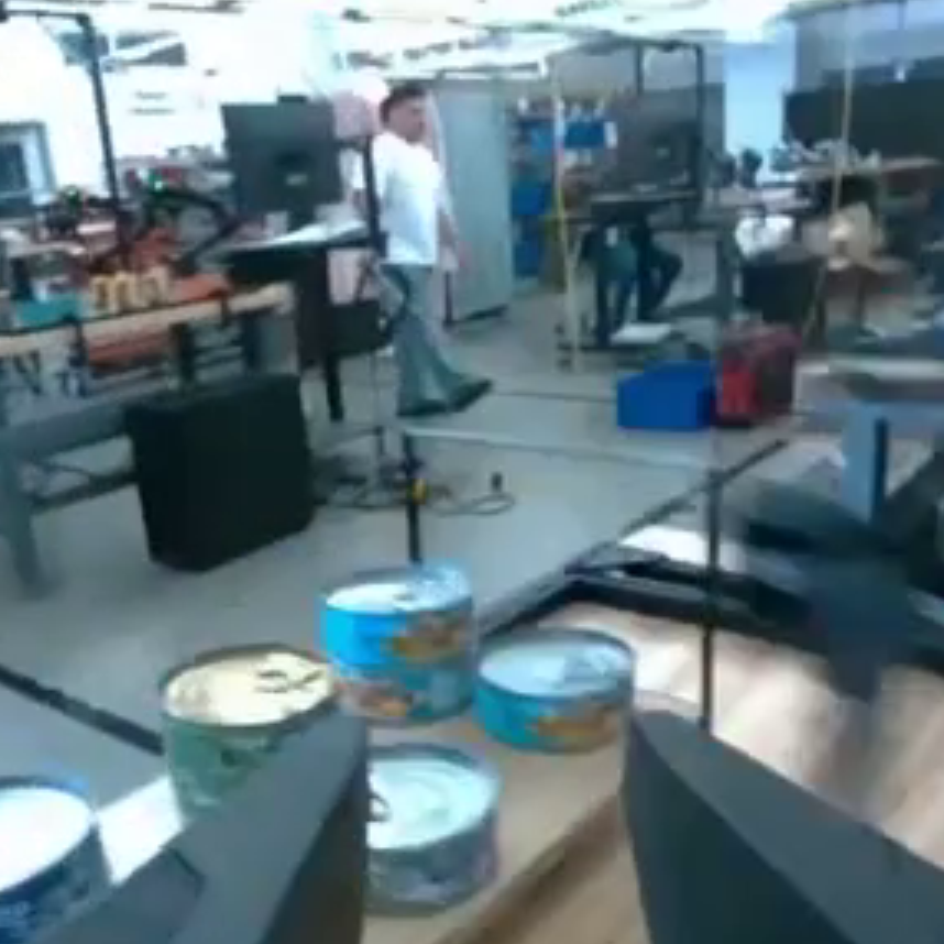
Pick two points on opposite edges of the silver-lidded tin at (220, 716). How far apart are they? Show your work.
True span ≈ 8.2 cm
Endpoints: (170, 758), (300, 651)
Span in the image = sqrt((300 - 170)^2 + (758 - 651)^2) = 168 px
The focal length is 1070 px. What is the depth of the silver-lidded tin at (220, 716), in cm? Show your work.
Distance from the camera = focal length * true span / span in the image = 1070 * 8.2 / 168 = 52.2 cm
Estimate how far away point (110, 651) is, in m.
3.122
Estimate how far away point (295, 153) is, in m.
4.330
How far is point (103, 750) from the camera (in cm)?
254.4
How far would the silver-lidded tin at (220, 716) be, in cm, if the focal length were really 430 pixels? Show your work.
Distance from the camera = focal length * true span / span in the image = 430 * 8.2 / 168 = 21.0 cm
